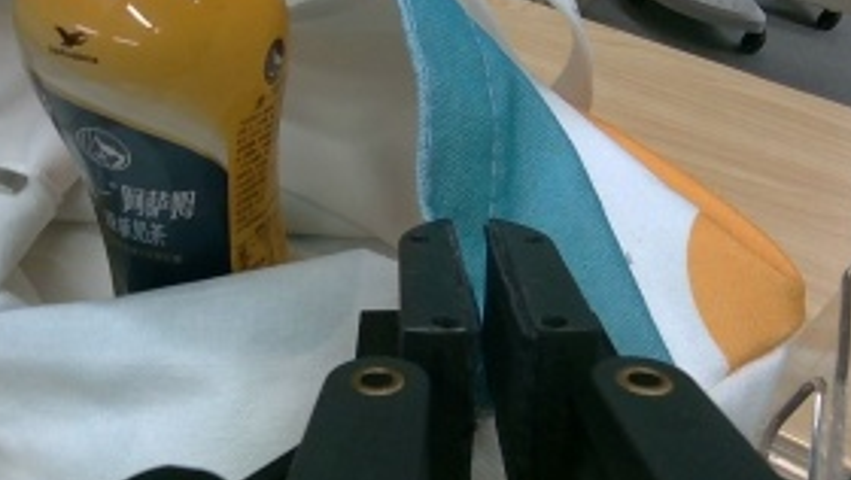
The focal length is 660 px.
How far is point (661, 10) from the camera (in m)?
1.816
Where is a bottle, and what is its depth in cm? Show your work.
Location: (150, 13)
Edges: (34, 82), (284, 82)
Span in the image = 284 - 34 = 250 px
Actual span: about 5.3 cm
Distance = focal length * actual span / span in the image = 660 * 5.3 / 250 = 14.0 cm
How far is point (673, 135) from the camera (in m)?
0.354
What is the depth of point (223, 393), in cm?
16.0
